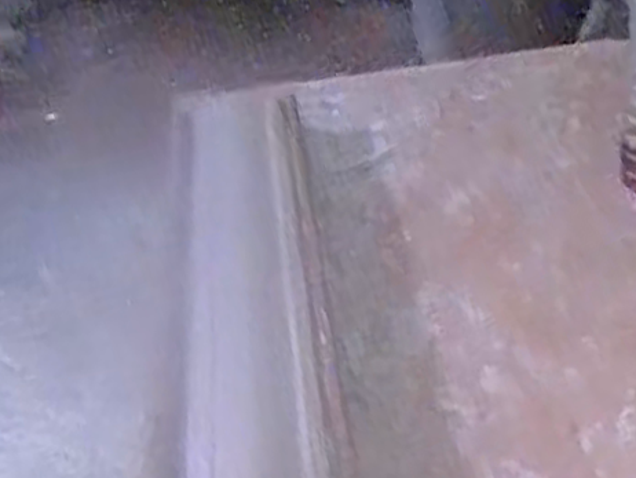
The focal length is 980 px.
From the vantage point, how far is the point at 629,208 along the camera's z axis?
0.921 metres

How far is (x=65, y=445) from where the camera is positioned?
1.999 metres

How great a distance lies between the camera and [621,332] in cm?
79.0

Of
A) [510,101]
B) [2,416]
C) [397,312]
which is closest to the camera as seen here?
[397,312]

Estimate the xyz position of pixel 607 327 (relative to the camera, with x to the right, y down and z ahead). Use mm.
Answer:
(240, 73, 799)

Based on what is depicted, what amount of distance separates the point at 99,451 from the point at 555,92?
4.135 ft

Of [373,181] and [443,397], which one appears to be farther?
[373,181]

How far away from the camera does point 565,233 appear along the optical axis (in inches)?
36.82

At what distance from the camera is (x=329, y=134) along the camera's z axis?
109.5 centimetres

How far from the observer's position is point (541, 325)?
816 mm

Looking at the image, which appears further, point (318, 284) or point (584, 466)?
point (318, 284)

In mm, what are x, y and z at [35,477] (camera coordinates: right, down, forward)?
(-540, 455, 1931)

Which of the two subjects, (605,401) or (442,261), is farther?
(442,261)

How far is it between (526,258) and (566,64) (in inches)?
13.78

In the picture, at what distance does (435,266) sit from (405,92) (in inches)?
15.47

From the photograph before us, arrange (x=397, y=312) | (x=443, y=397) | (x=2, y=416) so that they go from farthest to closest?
(x=2, y=416)
(x=397, y=312)
(x=443, y=397)

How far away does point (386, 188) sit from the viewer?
102.2cm

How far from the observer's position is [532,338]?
2.632ft

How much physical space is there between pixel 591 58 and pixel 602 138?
0.133m

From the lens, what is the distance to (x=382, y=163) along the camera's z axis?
1.069 m

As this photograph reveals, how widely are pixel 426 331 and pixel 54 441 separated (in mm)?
1363

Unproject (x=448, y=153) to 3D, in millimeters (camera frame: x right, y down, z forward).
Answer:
(144, -94, 1073)

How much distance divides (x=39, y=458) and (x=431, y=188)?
1261 millimetres
